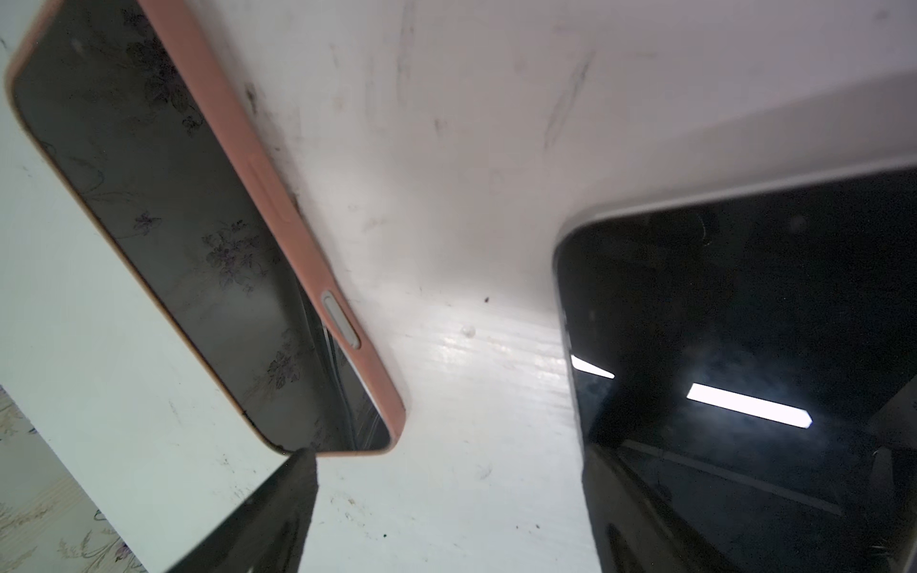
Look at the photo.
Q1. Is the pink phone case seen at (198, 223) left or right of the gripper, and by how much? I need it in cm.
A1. 7.7 cm to the left

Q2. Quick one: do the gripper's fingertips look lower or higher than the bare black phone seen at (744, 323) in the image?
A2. lower

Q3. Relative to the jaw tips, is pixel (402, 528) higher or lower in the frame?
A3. lower

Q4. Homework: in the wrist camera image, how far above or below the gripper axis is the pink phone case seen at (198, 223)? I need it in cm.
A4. 5.9 cm up

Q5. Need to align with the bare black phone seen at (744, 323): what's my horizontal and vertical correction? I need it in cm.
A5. 6.0 cm to the right, 5.1 cm up

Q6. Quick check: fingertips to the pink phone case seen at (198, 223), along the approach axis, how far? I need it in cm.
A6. about 3.2 cm

